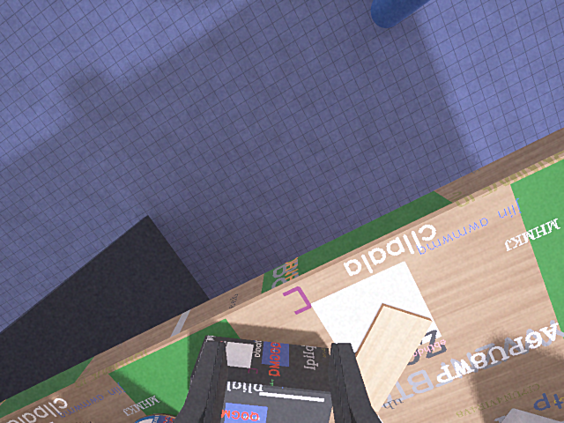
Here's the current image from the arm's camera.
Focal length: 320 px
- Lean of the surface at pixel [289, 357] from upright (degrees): 0°
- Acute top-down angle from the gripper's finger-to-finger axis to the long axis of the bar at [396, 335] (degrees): 72°
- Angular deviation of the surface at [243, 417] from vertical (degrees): 90°
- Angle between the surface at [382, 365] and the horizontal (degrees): 0°
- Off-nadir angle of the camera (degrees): 19°
